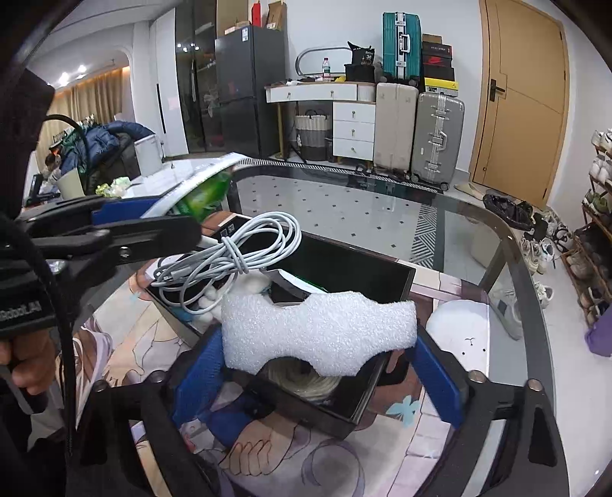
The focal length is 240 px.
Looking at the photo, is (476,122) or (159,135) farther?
(159,135)

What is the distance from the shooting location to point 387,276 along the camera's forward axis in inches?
6.94

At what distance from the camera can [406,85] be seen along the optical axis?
1.212 meters

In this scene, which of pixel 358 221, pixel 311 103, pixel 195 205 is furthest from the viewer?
pixel 311 103

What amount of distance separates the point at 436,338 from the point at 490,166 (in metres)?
2.263

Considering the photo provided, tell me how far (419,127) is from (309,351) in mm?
1780

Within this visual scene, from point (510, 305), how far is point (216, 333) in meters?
0.937

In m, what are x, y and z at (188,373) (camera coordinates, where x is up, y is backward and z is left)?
(-0.040, -0.071, 0.048)

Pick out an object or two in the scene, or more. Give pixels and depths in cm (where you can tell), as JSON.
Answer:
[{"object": "rope coil", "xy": [302, 379]}, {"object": "coiled white cable", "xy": [230, 260]}, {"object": "white foam block", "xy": [318, 333], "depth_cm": 10.3}]

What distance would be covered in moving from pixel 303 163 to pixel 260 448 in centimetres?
211.9

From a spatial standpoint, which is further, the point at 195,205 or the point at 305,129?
the point at 305,129

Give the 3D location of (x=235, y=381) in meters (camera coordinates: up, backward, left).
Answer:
(-0.095, -0.166, 0.067)

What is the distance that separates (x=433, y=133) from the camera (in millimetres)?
1324

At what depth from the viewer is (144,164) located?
0.967 metres

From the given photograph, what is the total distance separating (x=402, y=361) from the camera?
0.127 m

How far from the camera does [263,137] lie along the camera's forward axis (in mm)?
1985

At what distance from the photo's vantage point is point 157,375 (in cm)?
6.5

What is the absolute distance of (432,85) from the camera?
1.173 m
